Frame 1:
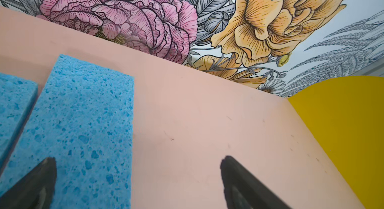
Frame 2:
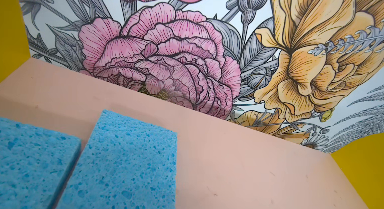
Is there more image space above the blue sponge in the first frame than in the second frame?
no
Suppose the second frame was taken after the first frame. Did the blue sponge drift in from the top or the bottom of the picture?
the top
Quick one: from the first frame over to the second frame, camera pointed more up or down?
up
